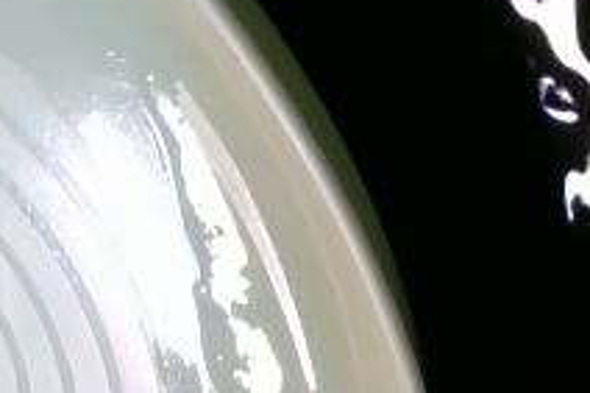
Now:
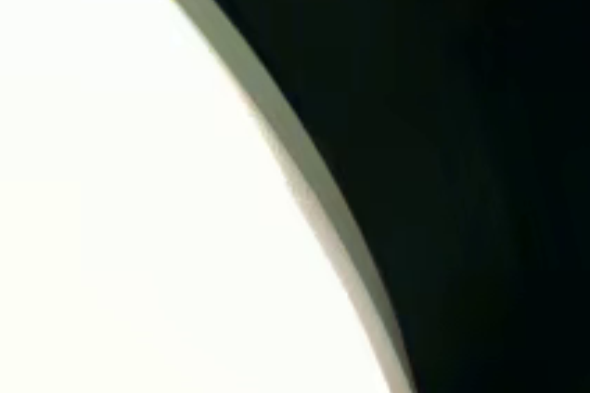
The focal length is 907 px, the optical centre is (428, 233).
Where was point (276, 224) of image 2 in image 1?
out of view
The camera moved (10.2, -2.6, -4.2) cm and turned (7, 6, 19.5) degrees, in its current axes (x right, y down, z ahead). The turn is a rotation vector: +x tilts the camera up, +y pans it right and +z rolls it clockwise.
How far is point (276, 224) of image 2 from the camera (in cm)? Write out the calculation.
Same point in image 1: out of view, so can't triangulate
Depth by eye ≈ 8.8 cm
